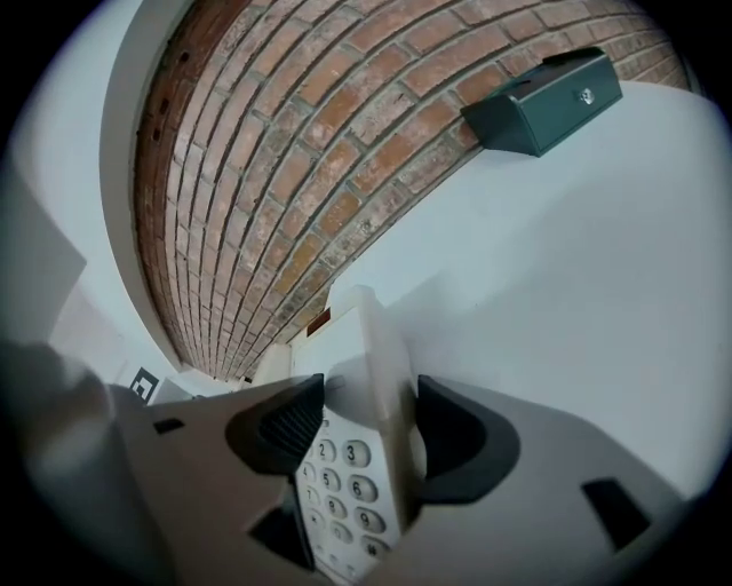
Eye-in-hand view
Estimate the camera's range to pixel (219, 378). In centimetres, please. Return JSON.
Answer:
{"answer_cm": 137.7}
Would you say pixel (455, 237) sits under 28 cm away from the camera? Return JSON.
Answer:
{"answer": true}
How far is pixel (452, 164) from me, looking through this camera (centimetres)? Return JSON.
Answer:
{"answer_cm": 25.2}
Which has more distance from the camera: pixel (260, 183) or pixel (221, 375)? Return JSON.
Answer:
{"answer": "pixel (221, 375)"}
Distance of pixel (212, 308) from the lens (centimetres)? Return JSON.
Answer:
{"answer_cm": 58.0}
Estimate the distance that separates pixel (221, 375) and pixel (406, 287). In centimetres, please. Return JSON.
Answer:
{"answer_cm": 203.8}
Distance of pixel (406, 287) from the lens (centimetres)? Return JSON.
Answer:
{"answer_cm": 22.6}
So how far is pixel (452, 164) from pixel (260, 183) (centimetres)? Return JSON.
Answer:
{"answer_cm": 37.4}
